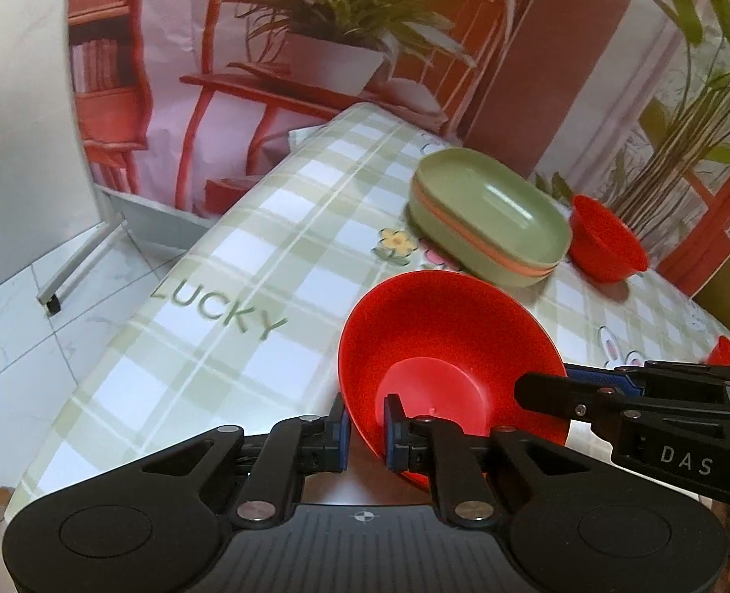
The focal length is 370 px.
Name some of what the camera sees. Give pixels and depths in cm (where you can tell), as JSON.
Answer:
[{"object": "tiled floor", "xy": [40, 336]}, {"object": "table", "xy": [253, 256], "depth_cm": 25.4}, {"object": "red bowl", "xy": [446, 356], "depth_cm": 20.7}, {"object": "white board", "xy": [21, 102]}]

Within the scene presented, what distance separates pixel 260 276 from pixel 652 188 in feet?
1.883

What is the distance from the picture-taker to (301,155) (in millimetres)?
357

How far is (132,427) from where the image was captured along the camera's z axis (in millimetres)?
158

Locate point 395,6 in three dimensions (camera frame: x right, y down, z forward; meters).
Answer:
(0.039, -0.378, 0.371)

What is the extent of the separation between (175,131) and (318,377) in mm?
577

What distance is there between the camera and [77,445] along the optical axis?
0.140 meters

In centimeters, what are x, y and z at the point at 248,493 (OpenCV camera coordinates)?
(-2.3, 3.8, 6.2)

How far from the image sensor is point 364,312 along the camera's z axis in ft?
0.566

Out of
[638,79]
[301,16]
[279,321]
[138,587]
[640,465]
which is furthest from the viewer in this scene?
[301,16]

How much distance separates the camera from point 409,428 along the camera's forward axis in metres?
0.112

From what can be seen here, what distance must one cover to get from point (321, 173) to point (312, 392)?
8.64 inches

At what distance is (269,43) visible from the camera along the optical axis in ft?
1.459

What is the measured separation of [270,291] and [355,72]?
405mm

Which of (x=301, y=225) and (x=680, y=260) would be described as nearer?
(x=301, y=225)

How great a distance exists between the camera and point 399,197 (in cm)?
34.5

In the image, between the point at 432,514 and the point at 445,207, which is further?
the point at 445,207

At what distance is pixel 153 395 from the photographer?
0.568 ft
